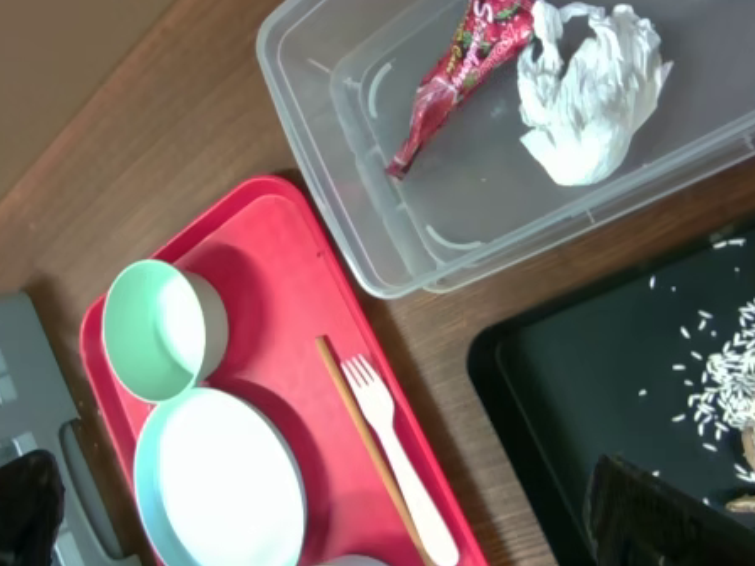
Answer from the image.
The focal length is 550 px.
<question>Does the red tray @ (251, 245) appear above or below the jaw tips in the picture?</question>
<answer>above</answer>
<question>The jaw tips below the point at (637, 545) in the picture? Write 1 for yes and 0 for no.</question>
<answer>0</answer>
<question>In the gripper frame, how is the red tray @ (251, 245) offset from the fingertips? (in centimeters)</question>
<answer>left: 6 centimeters; down: 9 centimeters; forward: 36 centimeters</answer>
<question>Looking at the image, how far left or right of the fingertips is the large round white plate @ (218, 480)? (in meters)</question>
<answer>left: 0.09 meters</answer>
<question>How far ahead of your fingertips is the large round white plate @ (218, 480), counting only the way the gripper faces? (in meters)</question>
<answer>approx. 0.29 meters</answer>
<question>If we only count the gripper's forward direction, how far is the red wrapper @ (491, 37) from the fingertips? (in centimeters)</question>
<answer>approx. 30 centimeters</answer>
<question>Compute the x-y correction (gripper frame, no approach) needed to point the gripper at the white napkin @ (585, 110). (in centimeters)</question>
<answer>right: 14 centimeters; up: 3 centimeters</answer>
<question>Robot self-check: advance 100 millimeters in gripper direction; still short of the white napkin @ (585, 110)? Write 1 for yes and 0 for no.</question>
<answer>1</answer>
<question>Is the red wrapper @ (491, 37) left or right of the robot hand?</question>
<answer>right</answer>
